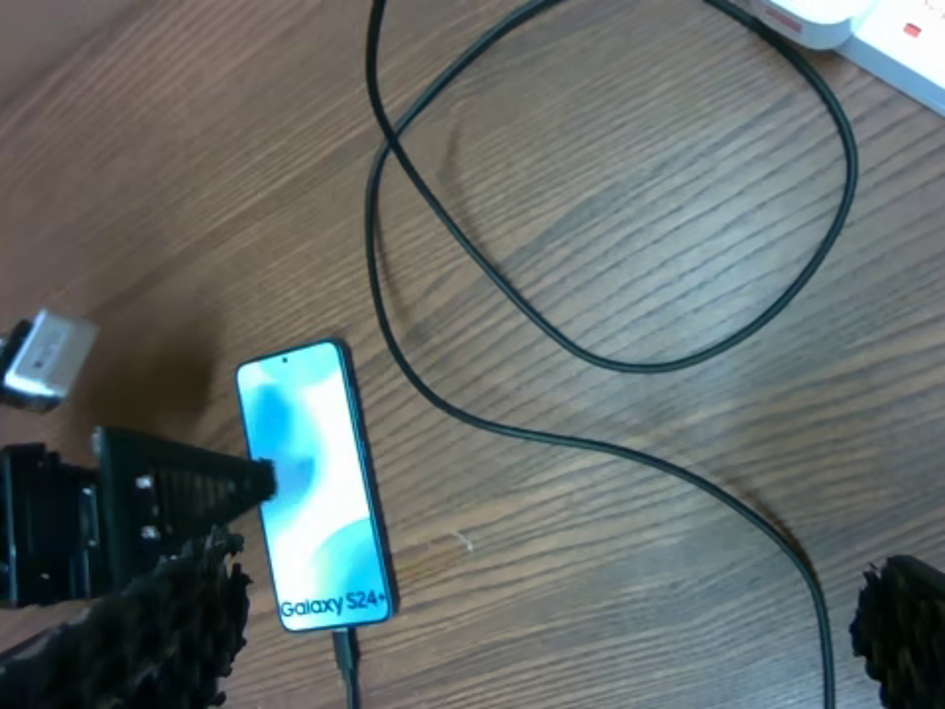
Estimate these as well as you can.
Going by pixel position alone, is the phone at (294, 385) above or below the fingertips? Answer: above
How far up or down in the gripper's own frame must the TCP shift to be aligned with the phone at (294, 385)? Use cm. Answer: 9.6 cm down
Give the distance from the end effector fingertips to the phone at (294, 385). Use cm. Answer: 30.9 cm
